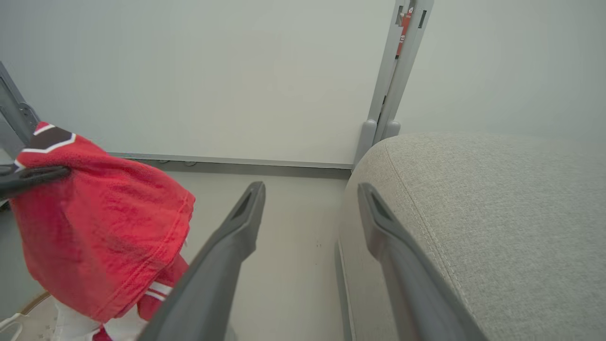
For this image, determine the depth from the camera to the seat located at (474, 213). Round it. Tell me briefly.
The depth of the seat located at (474, 213) is 0.24m.

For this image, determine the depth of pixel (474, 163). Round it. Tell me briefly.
The depth of pixel (474, 163) is 0.30m.

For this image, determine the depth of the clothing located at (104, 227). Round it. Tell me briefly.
The depth of the clothing located at (104, 227) is 0.20m.

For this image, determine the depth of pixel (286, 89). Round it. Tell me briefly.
The depth of pixel (286, 89) is 0.60m.

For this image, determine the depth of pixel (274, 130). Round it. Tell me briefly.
The depth of pixel (274, 130) is 0.67m.

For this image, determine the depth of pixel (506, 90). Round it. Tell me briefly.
The depth of pixel (506, 90) is 0.60m.

